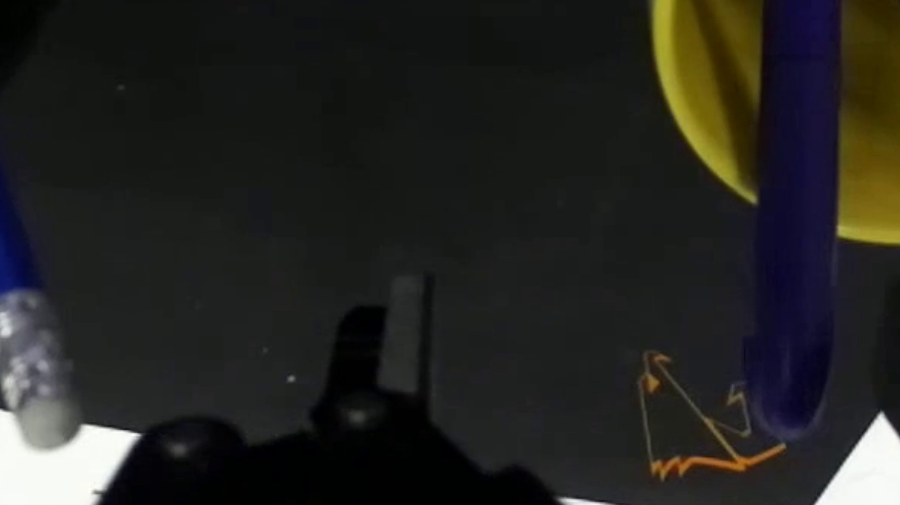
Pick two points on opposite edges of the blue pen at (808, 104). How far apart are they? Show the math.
True span: about 1.0 cm
Endpoints: (759, 103), (839, 105)
Span in the image = sqrt((839 - 759)^2 + (105 - 103)^2) = 80 px
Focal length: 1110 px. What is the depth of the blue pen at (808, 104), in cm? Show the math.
Distance = focal length * true span / span in the image = 1110 * 1.0 / 80 = 13.9 cm
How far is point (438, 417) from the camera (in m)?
0.369
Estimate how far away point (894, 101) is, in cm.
18.6
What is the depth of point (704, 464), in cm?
37.7
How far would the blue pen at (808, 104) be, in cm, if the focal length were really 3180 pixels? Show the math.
Distance = focal length * true span / span in the image = 3180 * 1.0 / 80 = 39.8 cm
